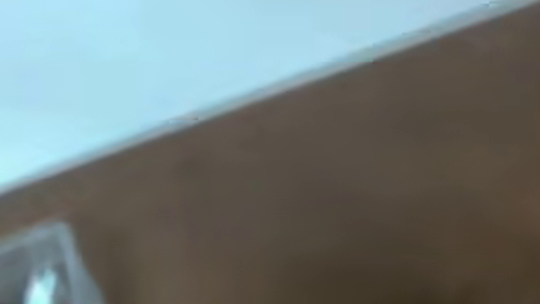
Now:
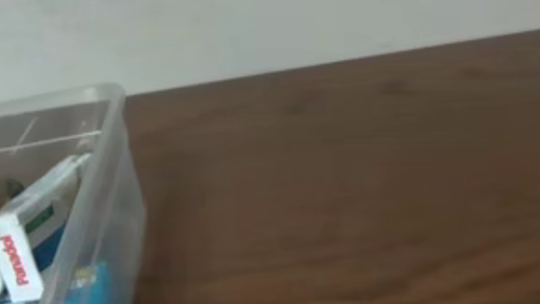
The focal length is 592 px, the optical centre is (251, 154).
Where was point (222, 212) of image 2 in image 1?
[161, 285]
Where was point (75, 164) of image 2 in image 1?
[48, 288]
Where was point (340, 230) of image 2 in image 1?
[249, 286]
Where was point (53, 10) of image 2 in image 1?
out of view
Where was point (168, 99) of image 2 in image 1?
[84, 172]
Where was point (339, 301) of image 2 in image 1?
out of view
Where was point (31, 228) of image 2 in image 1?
out of view
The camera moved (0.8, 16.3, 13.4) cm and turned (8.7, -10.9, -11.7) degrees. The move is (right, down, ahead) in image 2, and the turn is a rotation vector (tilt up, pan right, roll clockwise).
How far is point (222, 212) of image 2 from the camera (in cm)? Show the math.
In image 1: (161, 285)
Lens distortion: small
With the camera's turn undone = (161, 285) rotated by (-8.7, 10.9, 11.7) degrees = (238, 370)
Disparity in y = 370 − 212 = 158 px
Pixels from centre = 370 − 154 = 216 px
Depth = (focal length × move down − pixels from centre × move ahead) ÷ disparity = (592 × 16.3 − 216 × 13.4) ÷ 158 = (9649.6 − 2894.4) ÷ 158 = 6755.2 ÷ 158 = 42.8 cm
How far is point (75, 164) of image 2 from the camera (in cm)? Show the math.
In image 1: (48, 288)
Lens distortion: small
With the camera's turn undone = (48, 288) rotated by (-8.7, 10.9, 11.7) degrees = (130, 344)
Disparity in y = 344 − 164 = 180 px
Pixels from centre = 344 − 154 = 190 px
Depth = (focal length × move down − pixels from centre × move ahead) ÷ disparity = (592 × 16.3 − 190 × 13.4) ÷ 180 = (9649.6 − 2546) ÷ 180 = 7103.6 ÷ 180 = 39.5 cm
